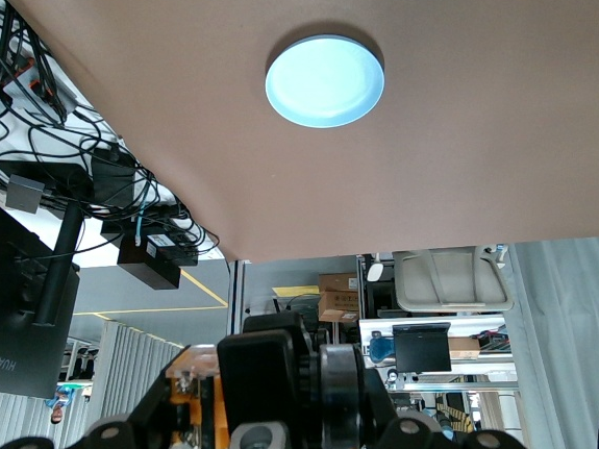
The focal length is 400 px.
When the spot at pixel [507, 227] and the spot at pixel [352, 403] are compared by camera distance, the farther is the spot at pixel [507, 227].
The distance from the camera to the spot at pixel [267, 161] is 864 millimetres.
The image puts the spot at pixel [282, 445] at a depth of 113 millimetres.
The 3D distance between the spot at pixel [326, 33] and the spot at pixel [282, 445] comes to 577 millimetres.
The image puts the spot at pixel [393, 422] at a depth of 111 millimetres.
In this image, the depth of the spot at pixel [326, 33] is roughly 581 millimetres.
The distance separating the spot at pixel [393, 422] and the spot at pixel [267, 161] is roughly 782 millimetres.
